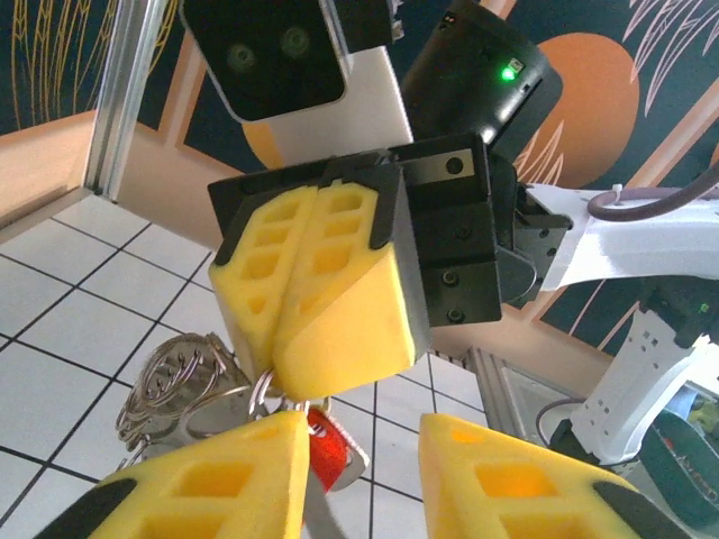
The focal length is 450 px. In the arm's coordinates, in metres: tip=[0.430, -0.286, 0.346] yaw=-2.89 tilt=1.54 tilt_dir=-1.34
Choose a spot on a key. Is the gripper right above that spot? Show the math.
Key: pixel (327, 447)
Spot straight below the gripper: (332, 477)
Error right in the picture ≈ -0.002 m
Error up in the picture ≈ 0.010 m
Picture right, in the arm's axes = (cos(yaw), sin(yaw)) = (cos(-2.89), sin(-2.89)) = (-0.969, -0.249)
Picture up, in the arm's axes = (-sin(yaw), cos(yaw)) = (0.249, -0.969)
Move = error right * picture right + error up * picture up = -0.002 * (-0.969, -0.249) + 0.010 * (0.249, -0.969) = (0.004, -0.009) m
Target = tip + move = (0.430, -0.286) + (0.004, -0.009) = (0.434, -0.295) m
Length of the move = sqrt(0.004^2 + (-0.009)^2) = 0.010 m
Lined up (within 0.02 m)? 0.010 < 0.02, so yes
